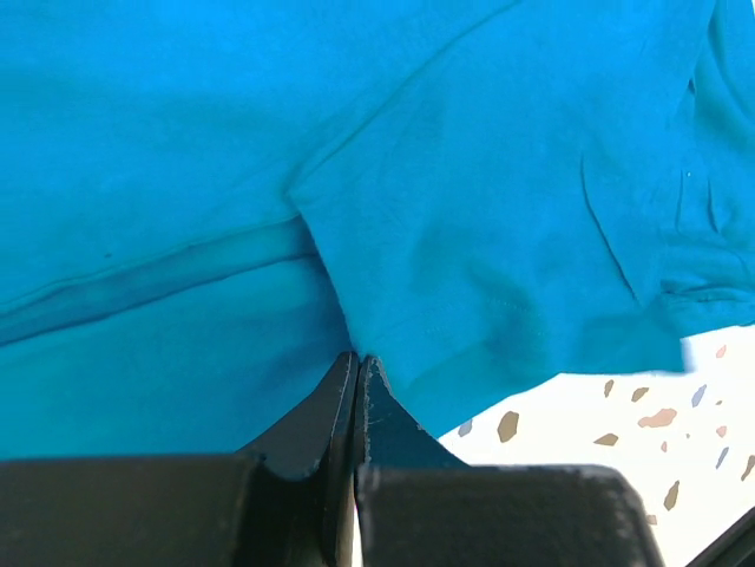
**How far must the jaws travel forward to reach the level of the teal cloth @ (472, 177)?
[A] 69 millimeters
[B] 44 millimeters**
A

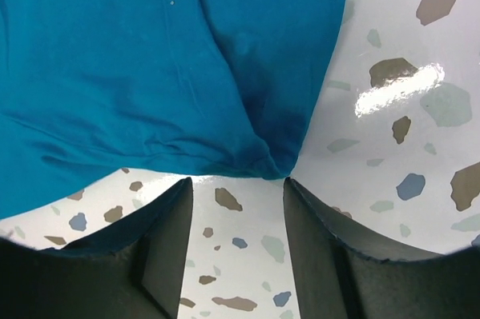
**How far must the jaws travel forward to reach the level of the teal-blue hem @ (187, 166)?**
23 millimeters

